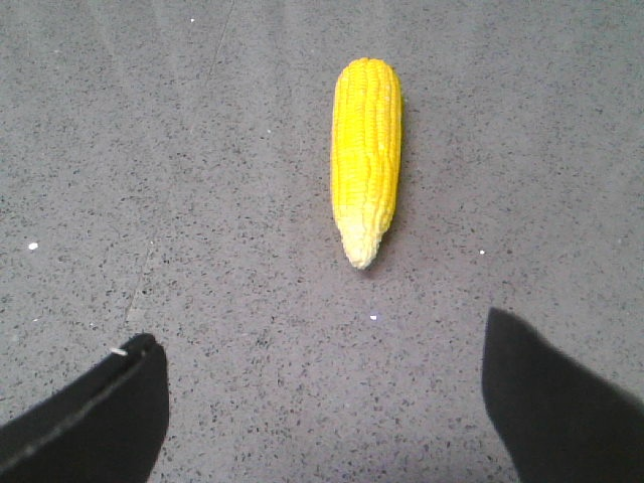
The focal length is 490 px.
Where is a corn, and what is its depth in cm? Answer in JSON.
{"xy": [367, 106], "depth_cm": 34.8}
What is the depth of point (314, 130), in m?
0.401
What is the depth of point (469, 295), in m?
0.304
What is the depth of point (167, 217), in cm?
34.7
